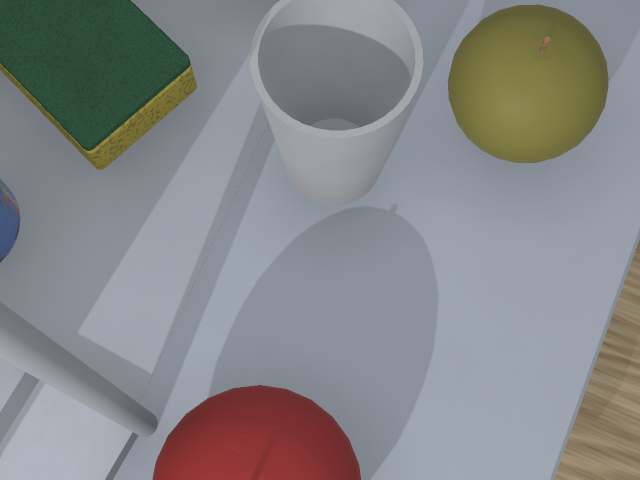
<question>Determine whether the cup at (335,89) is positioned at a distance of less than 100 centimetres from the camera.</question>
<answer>yep</answer>
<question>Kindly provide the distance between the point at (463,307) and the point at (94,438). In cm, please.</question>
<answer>roughly 17.3 centimetres</answer>
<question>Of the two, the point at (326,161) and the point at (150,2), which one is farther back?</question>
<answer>the point at (150,2)</answer>
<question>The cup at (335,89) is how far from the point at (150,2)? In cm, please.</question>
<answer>roughly 11.5 centimetres</answer>
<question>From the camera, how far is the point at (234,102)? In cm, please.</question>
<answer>roughly 48.4 centimetres</answer>
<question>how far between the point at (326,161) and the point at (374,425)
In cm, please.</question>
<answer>roughly 12.3 centimetres</answer>
